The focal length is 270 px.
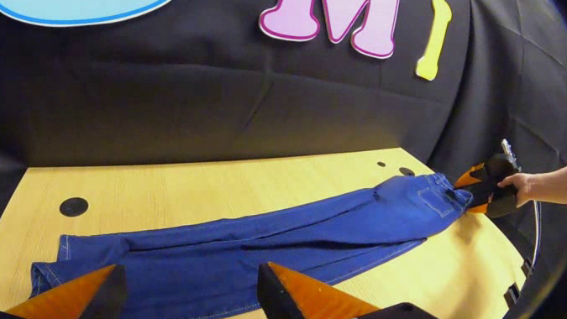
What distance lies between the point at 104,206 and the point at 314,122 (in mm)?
481

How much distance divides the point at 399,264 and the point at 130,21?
0.655m

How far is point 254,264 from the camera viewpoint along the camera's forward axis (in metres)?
0.386

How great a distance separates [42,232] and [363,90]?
2.362ft

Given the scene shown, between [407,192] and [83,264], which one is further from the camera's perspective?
[407,192]

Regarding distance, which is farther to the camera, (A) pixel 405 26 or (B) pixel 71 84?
(A) pixel 405 26

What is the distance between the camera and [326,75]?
0.506 m

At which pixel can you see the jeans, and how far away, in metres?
(244, 253), 0.402 metres

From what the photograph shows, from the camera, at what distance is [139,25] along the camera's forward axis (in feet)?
0.907

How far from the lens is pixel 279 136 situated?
602 millimetres

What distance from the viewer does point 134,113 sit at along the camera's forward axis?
394 mm

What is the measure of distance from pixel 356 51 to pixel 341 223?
0.377 m

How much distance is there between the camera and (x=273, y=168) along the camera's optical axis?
0.644 m

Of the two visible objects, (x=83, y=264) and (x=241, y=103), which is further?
(x=241, y=103)

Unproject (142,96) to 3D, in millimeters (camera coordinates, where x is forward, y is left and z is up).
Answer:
(373, 220, 115)

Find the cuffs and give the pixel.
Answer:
(51, 265)

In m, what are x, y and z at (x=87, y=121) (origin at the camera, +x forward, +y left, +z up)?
(0.360, 0.325, 0.074)

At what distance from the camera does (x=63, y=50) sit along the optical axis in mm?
245

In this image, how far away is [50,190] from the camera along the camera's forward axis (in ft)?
1.212

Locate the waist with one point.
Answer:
(433, 198)
